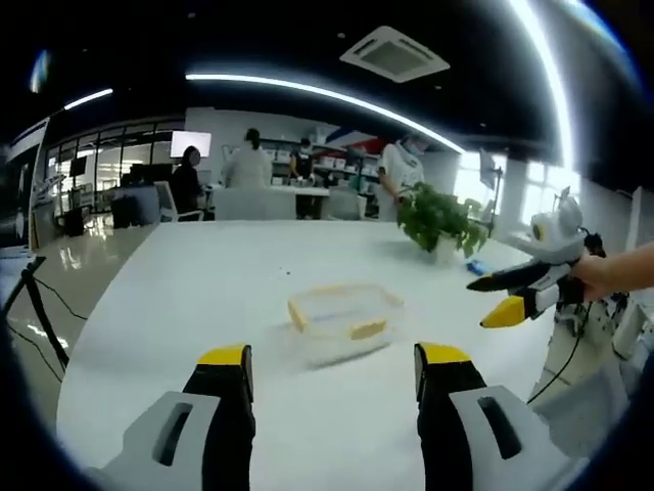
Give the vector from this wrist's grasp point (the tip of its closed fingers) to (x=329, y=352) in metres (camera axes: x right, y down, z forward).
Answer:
(-0.004, 0.114, 0.180)

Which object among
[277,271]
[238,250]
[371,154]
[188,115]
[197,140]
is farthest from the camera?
[371,154]

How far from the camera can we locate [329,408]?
21.4cm

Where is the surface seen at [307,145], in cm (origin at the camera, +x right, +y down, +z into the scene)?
(-54.1, -199.2, 401.1)

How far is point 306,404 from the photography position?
21.6 centimetres

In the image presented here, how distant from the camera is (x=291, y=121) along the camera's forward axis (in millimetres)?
4312

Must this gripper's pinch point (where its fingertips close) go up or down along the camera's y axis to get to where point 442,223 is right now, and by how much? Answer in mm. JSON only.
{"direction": "up", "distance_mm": 127}

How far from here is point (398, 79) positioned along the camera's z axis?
83.88 inches

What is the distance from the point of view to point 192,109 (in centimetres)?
307.3

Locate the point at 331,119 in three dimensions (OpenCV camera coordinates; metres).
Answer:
(-0.059, -3.000, 4.554)

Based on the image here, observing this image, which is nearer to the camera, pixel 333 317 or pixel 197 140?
pixel 333 317

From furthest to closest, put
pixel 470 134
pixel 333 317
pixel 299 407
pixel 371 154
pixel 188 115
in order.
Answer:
pixel 371 154, pixel 470 134, pixel 188 115, pixel 333 317, pixel 299 407

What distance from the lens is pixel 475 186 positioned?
4.197m

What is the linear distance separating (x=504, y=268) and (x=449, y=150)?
5.118m

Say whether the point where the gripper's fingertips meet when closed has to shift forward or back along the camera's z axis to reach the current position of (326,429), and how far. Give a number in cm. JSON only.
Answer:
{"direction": "forward", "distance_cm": 6.0}

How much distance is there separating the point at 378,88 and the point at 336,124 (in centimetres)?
203.6

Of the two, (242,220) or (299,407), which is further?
(242,220)

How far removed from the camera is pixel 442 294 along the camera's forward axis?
0.540 meters

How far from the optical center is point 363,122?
4749mm

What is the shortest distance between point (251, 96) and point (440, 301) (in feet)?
15.593

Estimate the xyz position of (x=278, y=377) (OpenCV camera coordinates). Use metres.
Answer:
(-0.076, 0.182, 0.250)

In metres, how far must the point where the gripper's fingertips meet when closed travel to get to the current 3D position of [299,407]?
0.177

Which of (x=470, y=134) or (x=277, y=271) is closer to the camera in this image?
(x=277, y=271)

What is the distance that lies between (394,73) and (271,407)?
3.062 meters

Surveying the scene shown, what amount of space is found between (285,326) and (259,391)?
5.69 inches

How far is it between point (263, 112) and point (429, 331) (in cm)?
495.1

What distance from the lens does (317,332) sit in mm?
271
